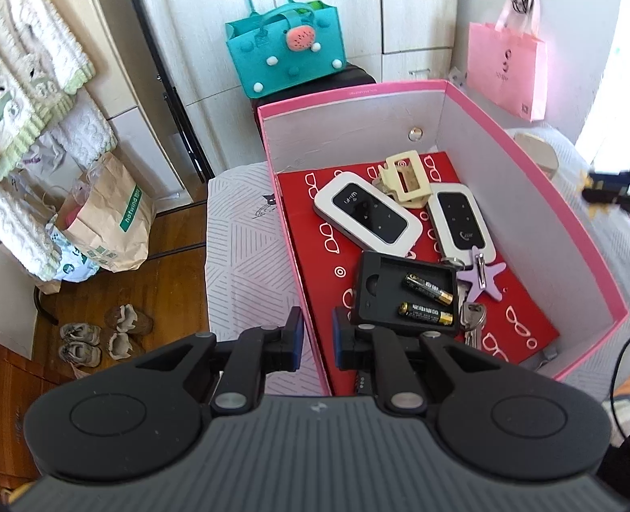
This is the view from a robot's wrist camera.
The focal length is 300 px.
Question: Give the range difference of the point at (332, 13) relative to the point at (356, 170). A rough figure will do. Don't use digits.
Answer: two hundred seventy millimetres

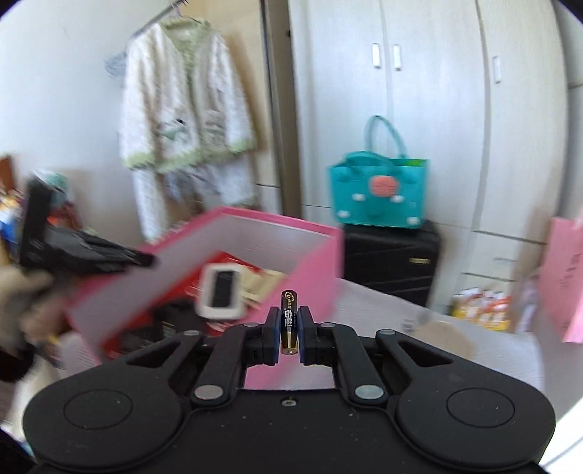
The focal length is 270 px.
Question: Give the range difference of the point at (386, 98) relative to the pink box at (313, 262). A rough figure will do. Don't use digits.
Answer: five hundred six millimetres

